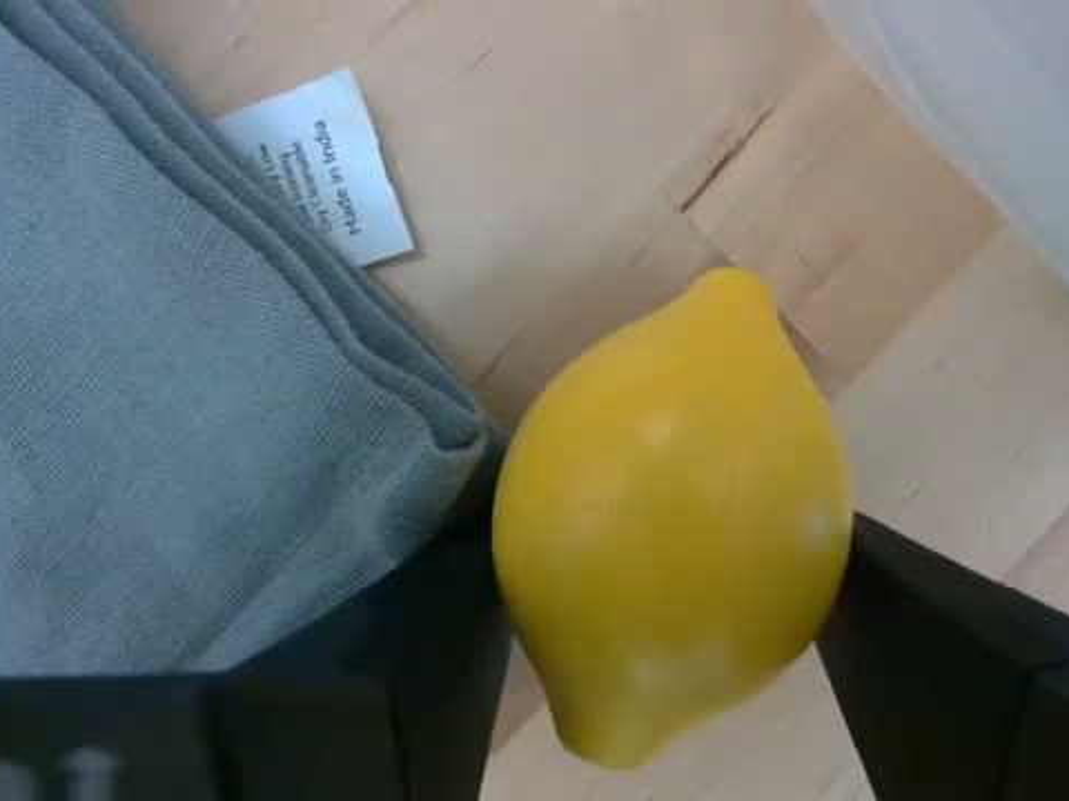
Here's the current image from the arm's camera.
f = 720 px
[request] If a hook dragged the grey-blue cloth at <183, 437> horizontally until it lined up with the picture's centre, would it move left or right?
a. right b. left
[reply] a.
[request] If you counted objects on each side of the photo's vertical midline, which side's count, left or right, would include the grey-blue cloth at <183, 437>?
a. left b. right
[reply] a.
